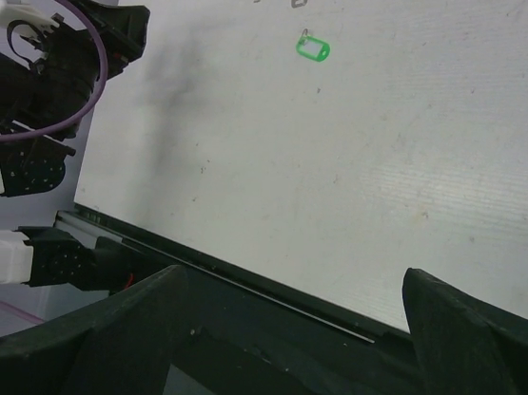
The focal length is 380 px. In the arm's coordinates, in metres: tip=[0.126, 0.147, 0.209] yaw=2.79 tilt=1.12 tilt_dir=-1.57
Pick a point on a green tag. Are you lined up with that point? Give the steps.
Green tag: at (312, 48)
Going straight down, the gripper lands at: (441, 276)
Offset right in the image ≈ -0.132 m
Offset up in the image ≈ 0.263 m
Image right, in the arm's axes = (cos(yaw), sin(yaw)) = (cos(2.79), sin(2.79)) = (-0.939, 0.344)
Image up, in the arm's axes = (-sin(yaw), cos(yaw)) = (-0.344, -0.939)
Move = offset right × image right + offset up × image up = -0.132 × (-0.939, 0.344) + 0.263 × (-0.344, -0.939) = (0.033, -0.292) m
New position = tip + move = (0.126, 0.147) + (0.033, -0.292) = (0.159, -0.145) m
Distance to move = √(0.033² + (-0.292)²) = 0.294 m
Lined up (within 0.02 m)? 0.294 ≥ 0.02, so no
